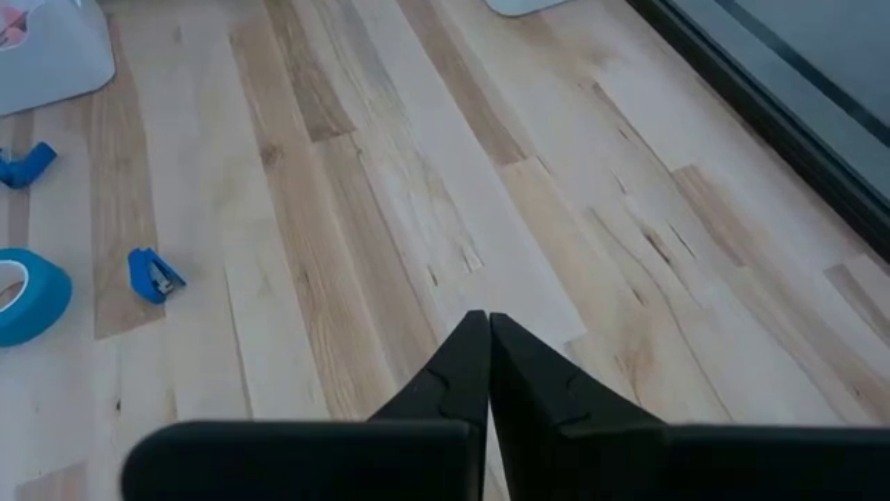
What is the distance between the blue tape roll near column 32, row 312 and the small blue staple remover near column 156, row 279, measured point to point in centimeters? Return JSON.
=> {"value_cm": 7.5}
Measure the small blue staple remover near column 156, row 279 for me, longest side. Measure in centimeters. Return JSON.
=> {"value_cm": 3.8}
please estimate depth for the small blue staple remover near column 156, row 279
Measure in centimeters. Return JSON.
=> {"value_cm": 30.8}
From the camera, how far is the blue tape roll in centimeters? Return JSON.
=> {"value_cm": 29.2}
